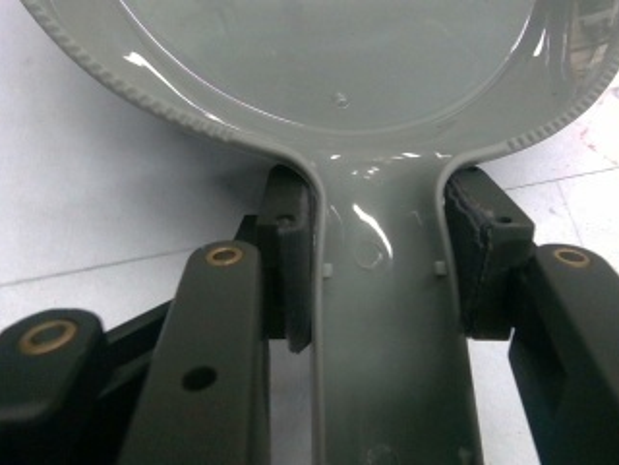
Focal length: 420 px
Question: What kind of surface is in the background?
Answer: A white surface with thin lines

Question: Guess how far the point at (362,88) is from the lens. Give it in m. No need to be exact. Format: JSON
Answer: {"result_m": 0.13}

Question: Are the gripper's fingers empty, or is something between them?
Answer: Something is between them: the handle of a plastic item.

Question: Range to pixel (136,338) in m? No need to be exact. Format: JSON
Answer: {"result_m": 0.07}

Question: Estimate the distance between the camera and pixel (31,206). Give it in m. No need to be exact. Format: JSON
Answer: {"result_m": 0.12}

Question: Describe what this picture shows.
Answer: A dark gripper has its two fingers on either side of the handle of a shiny grey-green plastic item with a wide, rounded, dish-like end.

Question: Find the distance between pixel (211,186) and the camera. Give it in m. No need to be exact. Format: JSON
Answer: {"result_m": 0.13}

